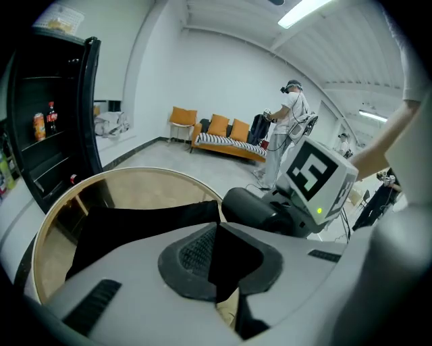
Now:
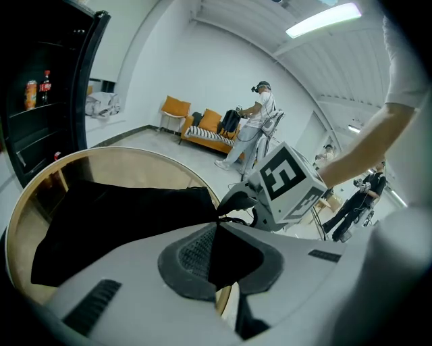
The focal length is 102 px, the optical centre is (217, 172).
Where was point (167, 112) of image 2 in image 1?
[175, 123]
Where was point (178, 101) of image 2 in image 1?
[184, 110]
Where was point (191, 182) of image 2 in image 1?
[205, 196]
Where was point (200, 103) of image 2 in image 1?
[206, 109]
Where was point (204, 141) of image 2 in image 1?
[215, 147]
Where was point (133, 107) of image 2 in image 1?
[141, 122]
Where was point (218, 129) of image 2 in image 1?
[227, 133]
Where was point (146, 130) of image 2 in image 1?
[158, 142]
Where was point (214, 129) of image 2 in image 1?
[224, 133]
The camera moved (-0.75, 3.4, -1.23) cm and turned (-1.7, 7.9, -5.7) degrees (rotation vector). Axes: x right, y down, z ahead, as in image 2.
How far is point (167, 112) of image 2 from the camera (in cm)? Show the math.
In image 1: (175, 123)
Lens distortion: too large to triangulate
Depth by eye: about 170.6 cm
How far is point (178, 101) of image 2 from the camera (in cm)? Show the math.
In image 1: (184, 110)
Lens distortion: too large to triangulate
Depth by eye: about 176.0 cm
